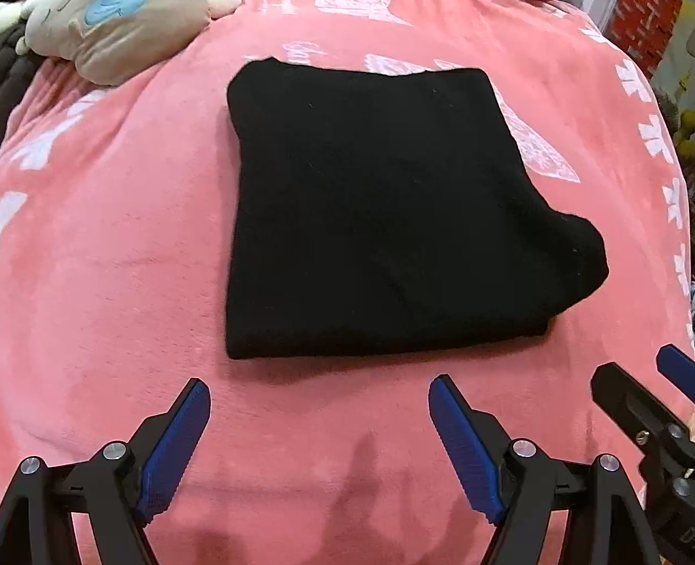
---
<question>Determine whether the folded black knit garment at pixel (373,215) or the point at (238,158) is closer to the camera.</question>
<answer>folded black knit garment at pixel (373,215)</answer>
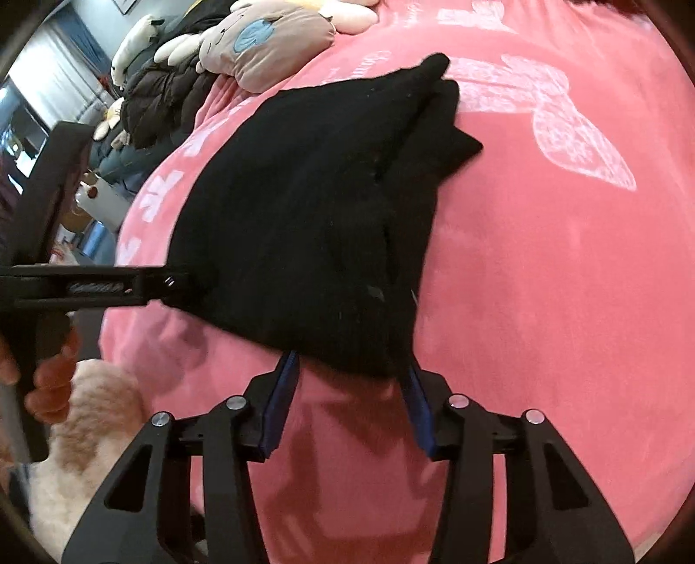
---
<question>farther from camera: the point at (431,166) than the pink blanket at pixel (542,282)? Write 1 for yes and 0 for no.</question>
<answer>1</answer>
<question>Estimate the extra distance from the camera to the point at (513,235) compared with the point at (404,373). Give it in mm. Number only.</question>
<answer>27</answer>
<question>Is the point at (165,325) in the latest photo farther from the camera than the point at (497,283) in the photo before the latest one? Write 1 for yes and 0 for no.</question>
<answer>1</answer>
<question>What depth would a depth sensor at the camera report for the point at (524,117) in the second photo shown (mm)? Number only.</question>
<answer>160</answer>
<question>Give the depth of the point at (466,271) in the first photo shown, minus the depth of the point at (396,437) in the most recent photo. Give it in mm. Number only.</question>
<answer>57</answer>
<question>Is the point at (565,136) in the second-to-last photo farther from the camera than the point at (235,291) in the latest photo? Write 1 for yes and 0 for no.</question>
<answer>1</answer>
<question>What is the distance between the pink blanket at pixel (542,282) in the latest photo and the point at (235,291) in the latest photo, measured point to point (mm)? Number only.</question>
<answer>179</answer>
